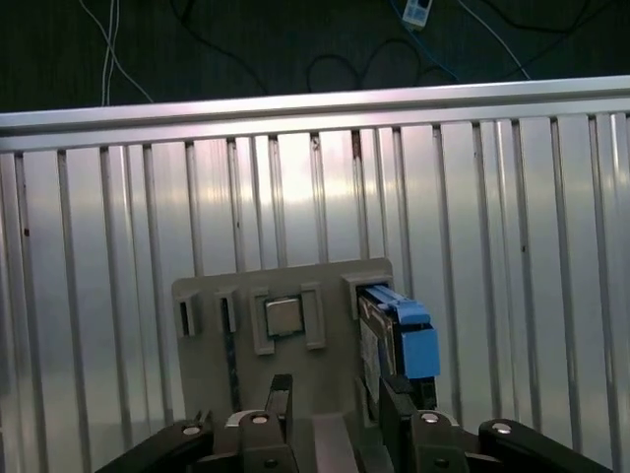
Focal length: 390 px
Toward which side of the frame must the processor chip be moved to get to the disk? Say left or right. -> right
Is the processor chip narrow enough to go between the gripper's fingers at their full opening of 60 mm? Write 1 for yes and 0 for no. -> 1
So if the grey holder located at <335, 280> were to go to where the processor chip located at <283, 317> is, what's that move in the camera's left/right, up/down and forward/back? Report lengths in millimeters. -> left by 47, down by 33, back by 10
